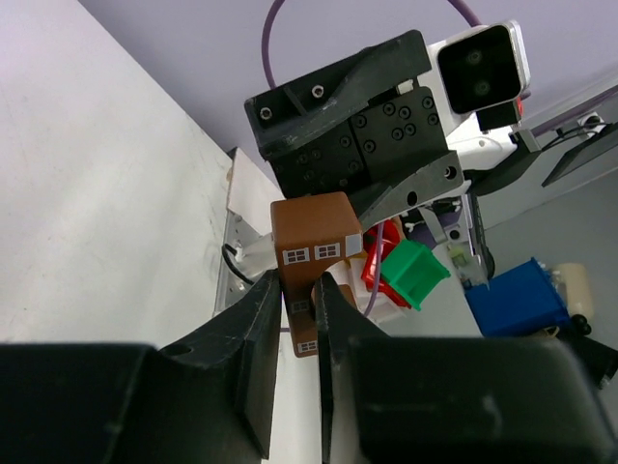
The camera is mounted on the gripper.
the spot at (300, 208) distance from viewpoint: 6.0 in
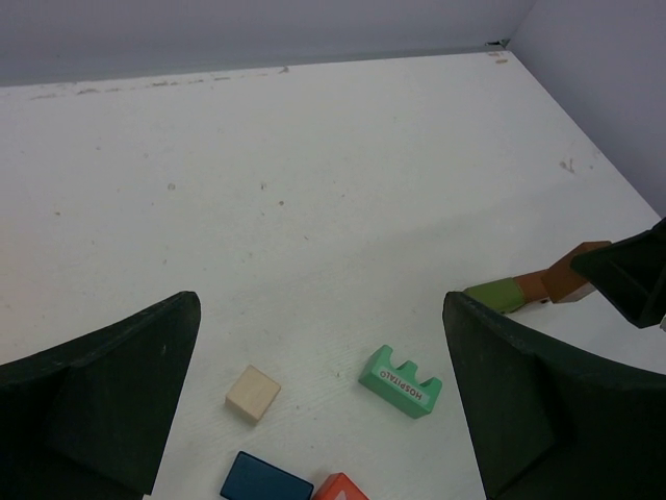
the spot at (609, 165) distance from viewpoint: 24.8 in
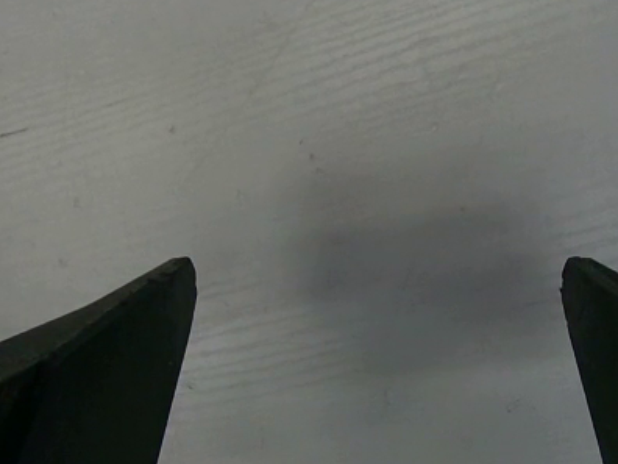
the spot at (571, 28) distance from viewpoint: 6.5 in
